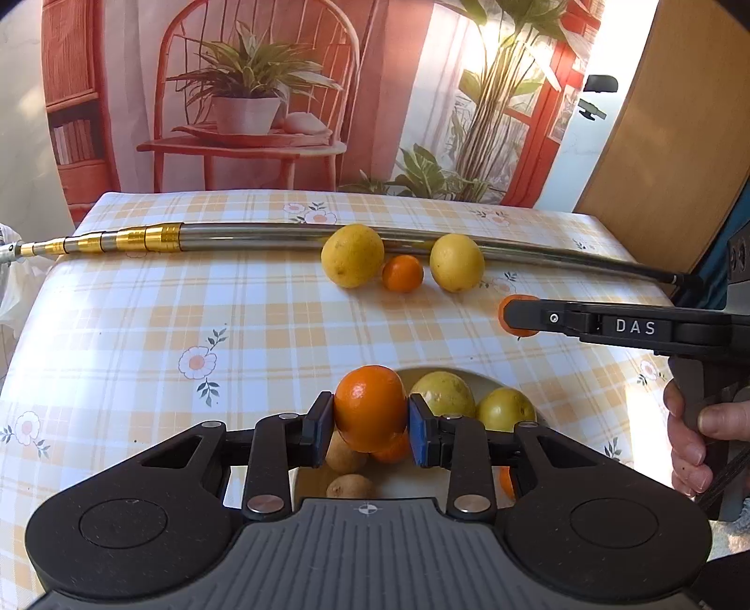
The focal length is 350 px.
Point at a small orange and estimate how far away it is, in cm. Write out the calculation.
Position in the image: (402, 272)
Edge pixels: (382, 274), (423, 274)
Apparent span = 423 − 382 = 41 px
Actual span ≈ 3.9 cm
Depth = focal length × actual span / apparent span = 350 × 3.9 / 41 = 33.3 cm
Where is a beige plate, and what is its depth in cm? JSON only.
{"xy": [404, 479], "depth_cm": 21.2}
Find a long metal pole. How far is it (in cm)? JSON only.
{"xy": [168, 236], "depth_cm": 30.6}
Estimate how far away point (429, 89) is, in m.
0.593
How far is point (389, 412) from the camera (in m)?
0.140
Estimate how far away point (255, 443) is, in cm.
8.6
